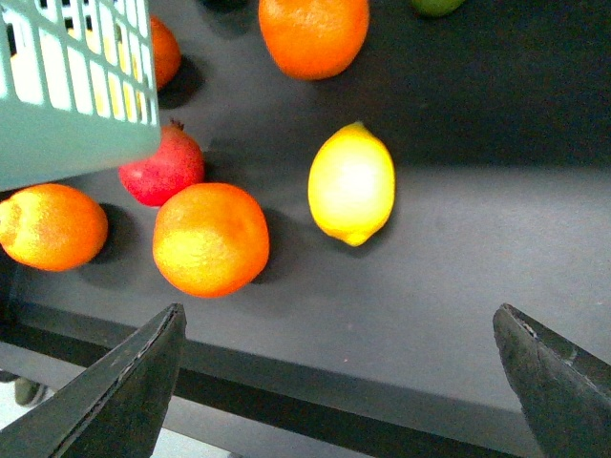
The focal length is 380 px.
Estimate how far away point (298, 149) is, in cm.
35.6
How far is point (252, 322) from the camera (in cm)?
33.6
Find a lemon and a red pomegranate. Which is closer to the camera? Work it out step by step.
Lemon: at (350, 184), depth: about 27.0 cm
Red pomegranate: at (161, 170), depth: about 33.0 cm
Comparison: 27.0 < 33.0
Closer: lemon
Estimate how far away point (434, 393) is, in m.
0.272
